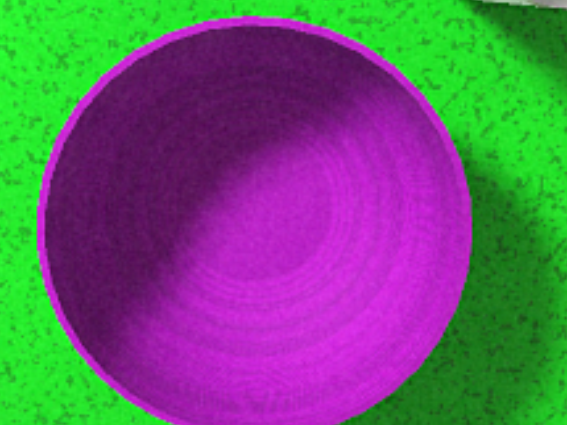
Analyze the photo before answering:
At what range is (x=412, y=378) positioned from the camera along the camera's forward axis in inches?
17.29

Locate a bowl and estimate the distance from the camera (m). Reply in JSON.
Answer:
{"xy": [254, 228], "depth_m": 0.418}

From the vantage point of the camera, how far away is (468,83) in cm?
41.1

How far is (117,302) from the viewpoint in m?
0.399

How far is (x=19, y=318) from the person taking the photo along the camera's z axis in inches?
16.86

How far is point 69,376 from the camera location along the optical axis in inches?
17.12

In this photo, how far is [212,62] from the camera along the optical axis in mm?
382

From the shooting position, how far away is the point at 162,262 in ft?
1.366
